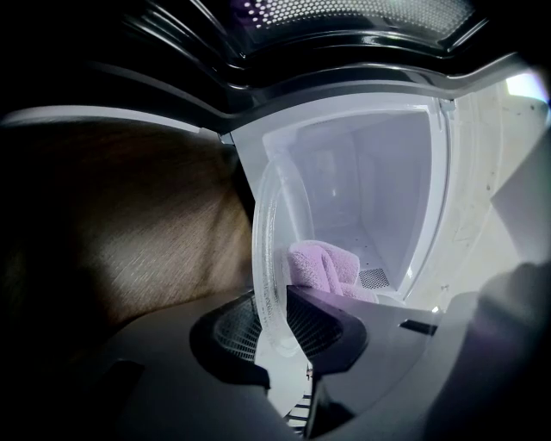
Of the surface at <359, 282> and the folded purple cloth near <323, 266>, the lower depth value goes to the folded purple cloth near <323, 266>.
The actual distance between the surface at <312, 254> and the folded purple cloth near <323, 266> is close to 1.9 cm.
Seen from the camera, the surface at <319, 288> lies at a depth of 9.9 cm.
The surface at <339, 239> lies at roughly 35.8 cm from the camera.
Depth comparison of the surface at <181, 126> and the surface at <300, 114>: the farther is the surface at <300, 114>.
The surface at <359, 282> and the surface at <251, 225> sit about 24.2 cm from each other.
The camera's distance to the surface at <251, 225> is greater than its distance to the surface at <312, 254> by 6.7 cm.
